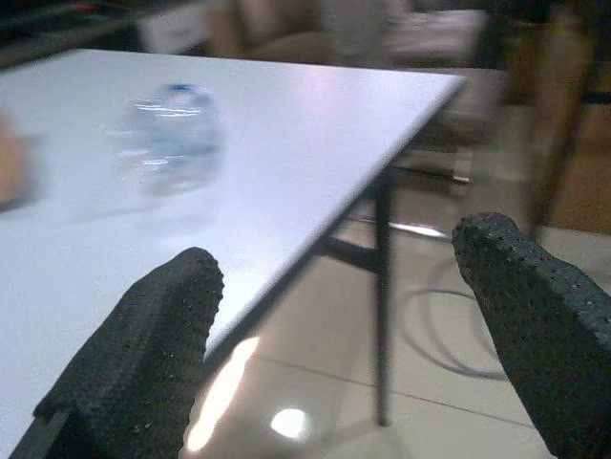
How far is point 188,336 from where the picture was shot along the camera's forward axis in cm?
7.9

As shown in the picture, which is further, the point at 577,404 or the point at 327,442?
the point at 327,442

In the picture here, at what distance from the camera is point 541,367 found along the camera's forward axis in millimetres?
70

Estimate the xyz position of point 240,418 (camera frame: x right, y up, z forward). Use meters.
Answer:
(-0.150, -0.411, 0.846)

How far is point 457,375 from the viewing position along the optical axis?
0.869m

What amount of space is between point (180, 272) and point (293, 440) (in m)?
0.836

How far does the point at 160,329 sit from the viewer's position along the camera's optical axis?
6.7cm

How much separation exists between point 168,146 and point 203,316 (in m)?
0.228

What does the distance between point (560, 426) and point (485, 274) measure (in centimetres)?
3.2

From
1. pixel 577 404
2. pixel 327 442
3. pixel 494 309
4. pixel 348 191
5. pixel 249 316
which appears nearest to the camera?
pixel 577 404

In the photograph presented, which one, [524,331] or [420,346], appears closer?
[524,331]

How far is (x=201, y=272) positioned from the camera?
3.51 inches

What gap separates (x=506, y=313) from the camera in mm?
80

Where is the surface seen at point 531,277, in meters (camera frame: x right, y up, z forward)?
(0.042, -0.009, 0.072)

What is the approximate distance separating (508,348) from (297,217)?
17.8 cm

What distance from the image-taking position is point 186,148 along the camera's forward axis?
28.6 centimetres

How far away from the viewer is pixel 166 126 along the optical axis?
29.3cm

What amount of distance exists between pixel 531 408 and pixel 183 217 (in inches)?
8.61

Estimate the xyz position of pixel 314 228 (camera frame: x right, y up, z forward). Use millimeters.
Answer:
(4, 2, 243)

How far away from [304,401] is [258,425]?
110 millimetres

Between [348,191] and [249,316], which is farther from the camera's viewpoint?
[348,191]

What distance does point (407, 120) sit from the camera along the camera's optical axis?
34.8 centimetres

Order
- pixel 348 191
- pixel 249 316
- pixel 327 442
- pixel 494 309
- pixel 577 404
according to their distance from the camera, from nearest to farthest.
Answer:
pixel 577 404 → pixel 494 309 → pixel 249 316 → pixel 348 191 → pixel 327 442
